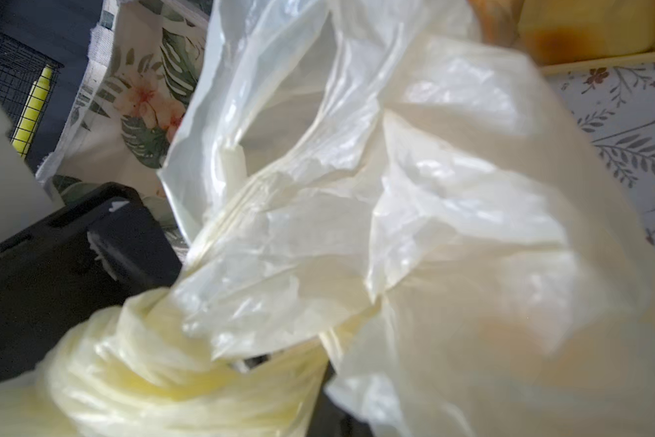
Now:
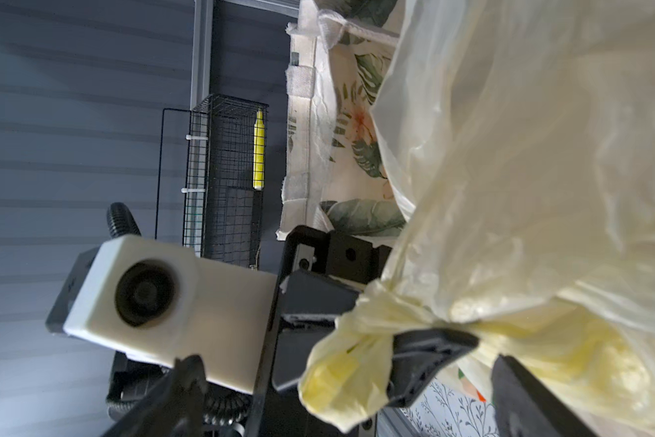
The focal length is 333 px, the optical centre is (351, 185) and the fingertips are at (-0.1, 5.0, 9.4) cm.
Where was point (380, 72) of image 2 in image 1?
[193, 64]
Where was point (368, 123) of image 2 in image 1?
[157, 105]
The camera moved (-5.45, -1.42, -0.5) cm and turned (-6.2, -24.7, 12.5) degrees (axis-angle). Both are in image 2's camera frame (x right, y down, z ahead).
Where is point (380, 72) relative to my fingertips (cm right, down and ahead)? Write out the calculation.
In image 1: (193, 64)
Lens distortion: small
Corrected for the turn = (193, 64) rotated by (6.2, 24.7, -12.5) degrees = (320, 58)
Disparity in x = 320 − 380 = -60 px
Pixels from centre = 320 − 351 = -31 px
Depth = (focal length × move right − pixels from centre × move ahead) ÷ disparity = (333 × (-5.45) − (-31) × (-0.5)) ÷ (-60) = (-1814.85 − 15.5) ÷ (-60) = -1830.35 ÷ (-60) = 30.5 cm
Right of the camera ≈ 2.7 cm
Down from the camera ≈ -9.7 cm
From the fingertips = (right, down, depth) − fingertips = (2.7, -9.7, 30.5) − (-0.1, 5.0, 9.4) = (2.8, -14.7, 21.1) cm
Between the fingers? no
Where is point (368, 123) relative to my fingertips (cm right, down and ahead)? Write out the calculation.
In image 1: (157, 105)
Lens distortion: small
Corrected for the turn = (157, 105) rotated by (6.2, 24.7, -12.5) degrees = (301, 105)
Disparity in x = 301 − 368 = -67 px
Pixels from centre = 301 − 351 = -50 px
Depth = (focal length × move right − pixels from centre × move ahead) ÷ disparity = (333 × (-5.45) − (-50) × (-0.5)) ÷ (-67) = (-1814.85 − 25) ÷ (-67) = -1839.85 ÷ (-67) = 27.5 cm
Right of the camera ≈ 1.4 cm
Down from the camera ≈ -4.8 cm
From the fingertips = (right, down, depth) − fingertips = (1.4, -4.8, 27.5) − (-0.1, 5.0, 9.4) = (1.5, -9.8, 18.1) cm
Between the fingers? no
